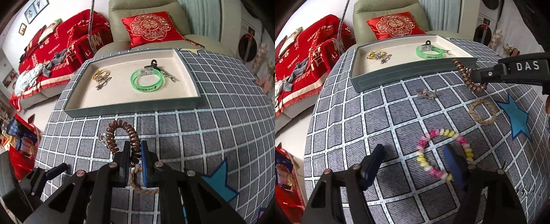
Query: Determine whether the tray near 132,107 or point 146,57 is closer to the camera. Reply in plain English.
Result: The tray near 132,107, by the look of it.
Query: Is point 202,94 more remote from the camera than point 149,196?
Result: yes
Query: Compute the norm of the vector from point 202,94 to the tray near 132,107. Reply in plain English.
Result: Roughly 6.3 in.
